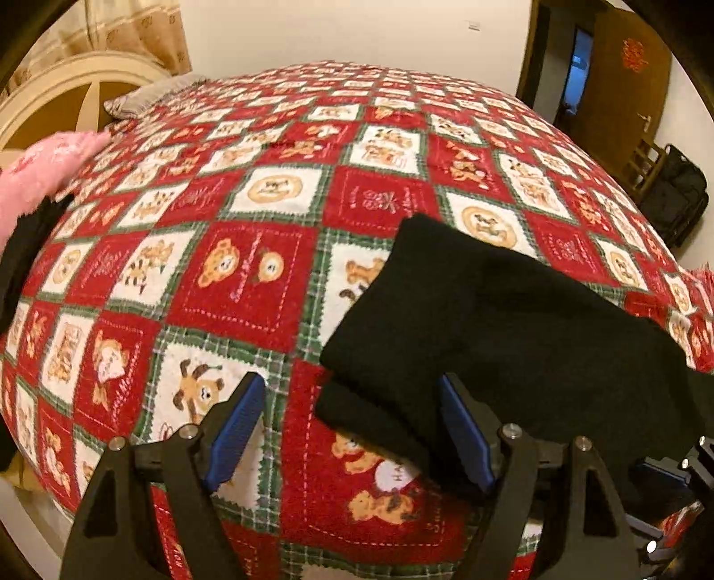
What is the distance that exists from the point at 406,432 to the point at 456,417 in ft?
0.089

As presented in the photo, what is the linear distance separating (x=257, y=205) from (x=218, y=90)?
909 mm

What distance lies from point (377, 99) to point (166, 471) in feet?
1.846

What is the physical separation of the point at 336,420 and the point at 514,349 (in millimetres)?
94

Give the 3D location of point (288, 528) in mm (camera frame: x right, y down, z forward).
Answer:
(-28, 103, 92)

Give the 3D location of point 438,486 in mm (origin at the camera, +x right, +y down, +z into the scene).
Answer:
(42, 85, 102)

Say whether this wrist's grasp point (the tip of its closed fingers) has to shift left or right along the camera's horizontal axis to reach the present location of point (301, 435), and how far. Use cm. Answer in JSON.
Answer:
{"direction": "left", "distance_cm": 2.1}

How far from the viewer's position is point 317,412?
0.117 metres

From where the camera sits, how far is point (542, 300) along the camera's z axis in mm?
130

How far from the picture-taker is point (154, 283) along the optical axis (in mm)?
164

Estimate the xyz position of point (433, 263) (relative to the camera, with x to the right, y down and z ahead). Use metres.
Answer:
(0.043, -0.021, 0.135)

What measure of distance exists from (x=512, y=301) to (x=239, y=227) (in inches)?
7.49

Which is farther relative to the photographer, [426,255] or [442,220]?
[442,220]

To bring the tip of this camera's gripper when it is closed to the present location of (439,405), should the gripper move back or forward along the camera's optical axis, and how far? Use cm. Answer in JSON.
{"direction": "back", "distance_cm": 2.5}

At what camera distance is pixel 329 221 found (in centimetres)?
19.3

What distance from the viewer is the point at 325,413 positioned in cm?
11.5

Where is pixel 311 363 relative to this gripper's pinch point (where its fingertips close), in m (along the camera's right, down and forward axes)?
(-0.018, -0.005, 0.003)

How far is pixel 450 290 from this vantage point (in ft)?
0.421

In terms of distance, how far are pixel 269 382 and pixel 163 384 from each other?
66 mm

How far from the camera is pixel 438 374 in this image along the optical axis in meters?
0.112

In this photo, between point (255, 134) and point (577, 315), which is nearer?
point (577, 315)

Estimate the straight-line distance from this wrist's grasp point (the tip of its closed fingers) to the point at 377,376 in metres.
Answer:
0.023

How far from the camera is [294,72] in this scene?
75.7 centimetres

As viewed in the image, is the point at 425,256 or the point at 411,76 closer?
the point at 425,256

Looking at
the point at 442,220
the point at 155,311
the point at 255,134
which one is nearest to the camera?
the point at 155,311

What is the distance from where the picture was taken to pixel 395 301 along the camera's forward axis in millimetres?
127

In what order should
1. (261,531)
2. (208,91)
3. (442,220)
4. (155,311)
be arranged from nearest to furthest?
(261,531)
(155,311)
(442,220)
(208,91)
